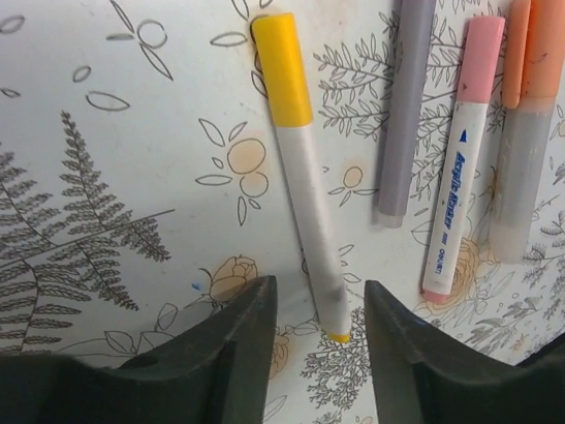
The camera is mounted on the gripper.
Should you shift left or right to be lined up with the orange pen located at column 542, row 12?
Right
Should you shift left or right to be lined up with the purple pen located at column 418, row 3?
Right
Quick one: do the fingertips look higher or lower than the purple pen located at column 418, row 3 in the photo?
Lower
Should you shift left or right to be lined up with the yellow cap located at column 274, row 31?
Left
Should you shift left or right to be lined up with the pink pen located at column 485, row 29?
Right
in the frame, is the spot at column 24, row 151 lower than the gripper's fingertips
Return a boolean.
False
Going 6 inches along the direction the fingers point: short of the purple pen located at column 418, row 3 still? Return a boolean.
False
